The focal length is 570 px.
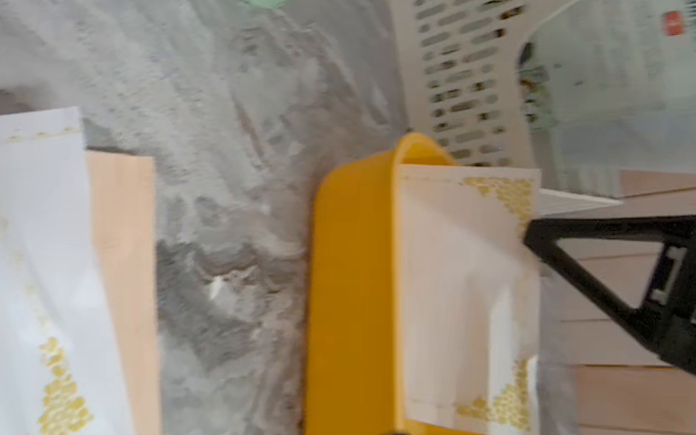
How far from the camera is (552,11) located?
0.473 meters

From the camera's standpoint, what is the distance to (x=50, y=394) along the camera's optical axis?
20.4 cm

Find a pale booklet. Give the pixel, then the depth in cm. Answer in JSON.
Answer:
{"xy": [656, 38], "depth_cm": 49.2}

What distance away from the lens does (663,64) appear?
49.2 cm

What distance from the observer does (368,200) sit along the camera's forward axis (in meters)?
0.342

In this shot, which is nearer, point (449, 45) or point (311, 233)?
point (311, 233)

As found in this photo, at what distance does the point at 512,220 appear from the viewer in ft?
1.245

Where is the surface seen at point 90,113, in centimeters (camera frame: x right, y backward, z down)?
(-11.6, -24.0, -4.3)

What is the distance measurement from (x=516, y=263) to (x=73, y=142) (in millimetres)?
267

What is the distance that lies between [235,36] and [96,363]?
0.197m

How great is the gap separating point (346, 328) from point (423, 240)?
83 millimetres

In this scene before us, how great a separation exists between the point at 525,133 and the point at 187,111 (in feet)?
0.924

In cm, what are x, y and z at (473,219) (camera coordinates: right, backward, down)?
(6.8, -38.0, -0.1)

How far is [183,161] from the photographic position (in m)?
0.287

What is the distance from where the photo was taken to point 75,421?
0.694 ft

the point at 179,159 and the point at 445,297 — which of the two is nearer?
the point at 179,159

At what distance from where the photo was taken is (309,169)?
38.3 cm

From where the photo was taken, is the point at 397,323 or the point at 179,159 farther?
the point at 397,323
